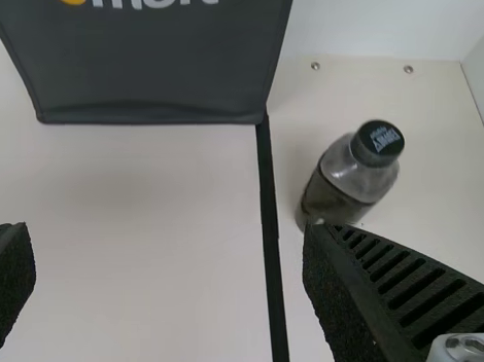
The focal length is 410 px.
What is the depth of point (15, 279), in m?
0.11
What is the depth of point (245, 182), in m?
0.50
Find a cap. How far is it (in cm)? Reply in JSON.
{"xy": [378, 141], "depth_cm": 33.5}
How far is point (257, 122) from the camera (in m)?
0.54
